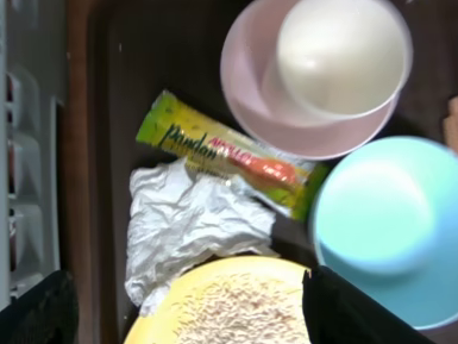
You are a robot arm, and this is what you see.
<question>Before grasping the pink saucer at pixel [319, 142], does the gripper need to go left? Write 1 for yes and 0 for no.</question>
<answer>0</answer>
<question>does the large yellow plate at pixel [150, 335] fall within 32cm of gripper tips
Write 1 for yes and 0 for no.</question>
<answer>1</answer>
<question>tcp to the pink saucer along the approach axis, how far</question>
<answer>15.8cm</answer>
